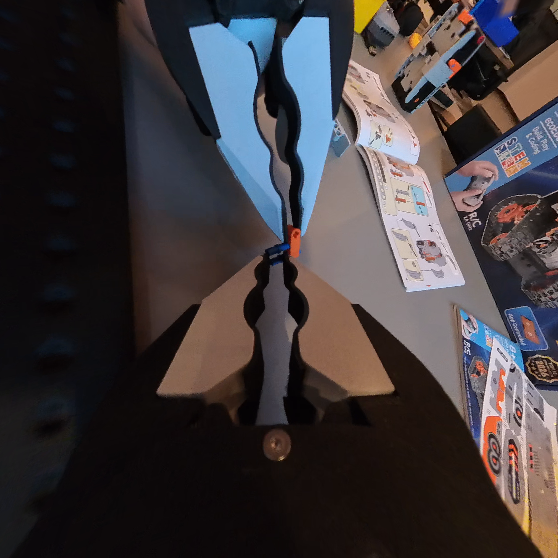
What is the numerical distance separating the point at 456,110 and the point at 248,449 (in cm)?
80.4

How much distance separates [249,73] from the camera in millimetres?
108

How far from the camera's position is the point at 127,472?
0.152ft

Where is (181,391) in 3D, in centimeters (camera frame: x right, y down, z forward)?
(-2.6, 3.0, 6.5)

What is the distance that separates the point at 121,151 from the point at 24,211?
0.060 meters

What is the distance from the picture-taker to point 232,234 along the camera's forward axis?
16.8cm

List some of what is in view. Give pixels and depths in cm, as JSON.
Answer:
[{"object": "orange connector", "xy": [294, 241], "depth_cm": 14.9}, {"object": "toy box", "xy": [518, 240], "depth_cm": 30.3}]

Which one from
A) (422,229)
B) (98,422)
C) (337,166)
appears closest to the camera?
(98,422)

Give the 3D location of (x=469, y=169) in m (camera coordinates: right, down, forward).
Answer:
(0.285, -0.164, 0.354)

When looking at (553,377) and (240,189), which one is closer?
(240,189)

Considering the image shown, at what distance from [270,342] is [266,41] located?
0.167 m

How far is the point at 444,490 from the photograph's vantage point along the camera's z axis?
0.044 metres

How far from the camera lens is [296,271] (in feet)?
0.383

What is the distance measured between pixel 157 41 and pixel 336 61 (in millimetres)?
81

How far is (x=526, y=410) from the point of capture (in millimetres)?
266

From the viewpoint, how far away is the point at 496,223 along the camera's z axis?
1.063 ft

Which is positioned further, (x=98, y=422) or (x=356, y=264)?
(x=356, y=264)

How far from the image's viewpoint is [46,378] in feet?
0.284
